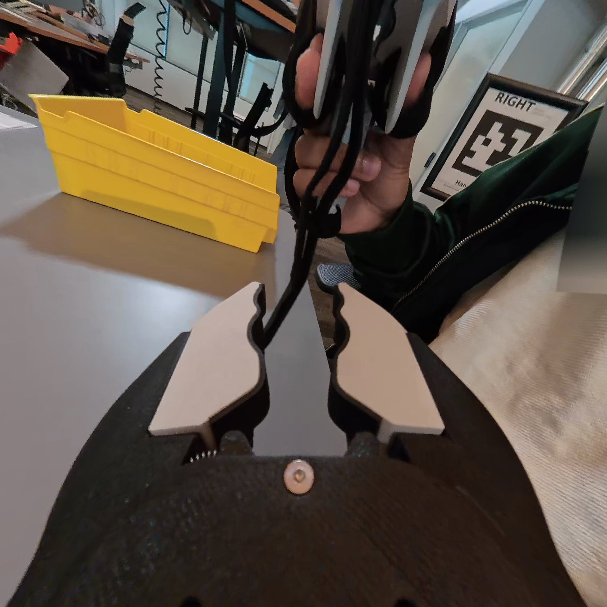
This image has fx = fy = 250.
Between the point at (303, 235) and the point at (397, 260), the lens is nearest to the point at (303, 235).
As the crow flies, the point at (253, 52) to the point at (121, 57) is 1.8 metres.
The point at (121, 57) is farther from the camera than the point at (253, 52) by 0.7 metres.
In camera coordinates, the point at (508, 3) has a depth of 2.3 metres.
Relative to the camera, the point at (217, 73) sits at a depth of 1.3 metres.
